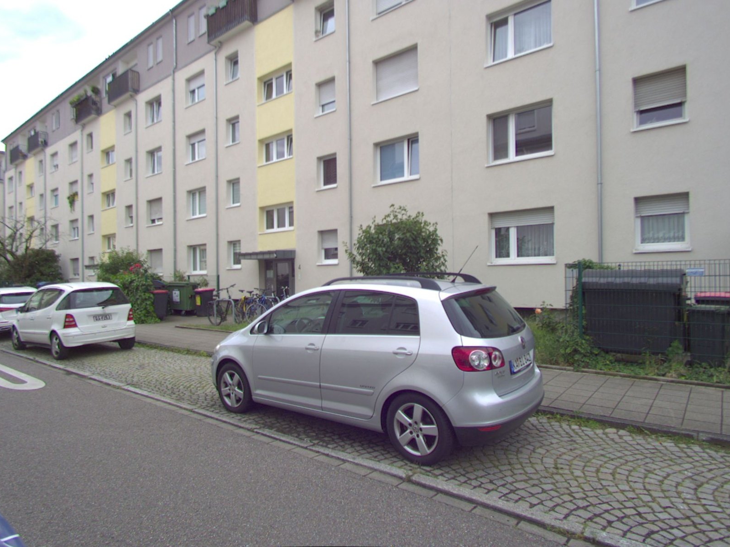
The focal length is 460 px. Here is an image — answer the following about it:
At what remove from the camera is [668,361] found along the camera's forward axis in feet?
21.5

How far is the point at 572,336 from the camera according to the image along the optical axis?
709 cm

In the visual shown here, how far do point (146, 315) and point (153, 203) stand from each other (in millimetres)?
12070

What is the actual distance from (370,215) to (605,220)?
6973 millimetres

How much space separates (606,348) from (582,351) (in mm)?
331

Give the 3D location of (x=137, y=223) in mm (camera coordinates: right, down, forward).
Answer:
(-13210, -2862, 25561)

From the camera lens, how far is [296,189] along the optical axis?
17613 mm

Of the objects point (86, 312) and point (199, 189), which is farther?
point (199, 189)

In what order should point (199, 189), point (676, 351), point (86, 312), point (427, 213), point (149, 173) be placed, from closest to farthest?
point (676, 351), point (86, 312), point (427, 213), point (199, 189), point (149, 173)

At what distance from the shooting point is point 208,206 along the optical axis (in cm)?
2124

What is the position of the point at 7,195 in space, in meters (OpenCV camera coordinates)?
(-34.67, -7.36, 41.75)

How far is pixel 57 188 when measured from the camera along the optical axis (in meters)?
33.5

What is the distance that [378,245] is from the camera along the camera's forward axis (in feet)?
35.4

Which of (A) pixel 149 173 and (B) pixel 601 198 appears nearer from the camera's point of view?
(B) pixel 601 198

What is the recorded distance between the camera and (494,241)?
43.0 feet

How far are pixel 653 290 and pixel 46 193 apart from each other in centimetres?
4167

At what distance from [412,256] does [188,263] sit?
1553 centimetres

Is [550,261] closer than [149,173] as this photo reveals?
Yes

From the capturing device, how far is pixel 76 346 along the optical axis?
9141mm

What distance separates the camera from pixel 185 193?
22.4 metres

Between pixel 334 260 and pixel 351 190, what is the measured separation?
260 centimetres

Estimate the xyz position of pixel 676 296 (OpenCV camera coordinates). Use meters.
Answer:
(4.21, 0.31, 6.50)

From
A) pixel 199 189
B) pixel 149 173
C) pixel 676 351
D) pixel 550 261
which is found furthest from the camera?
pixel 149 173
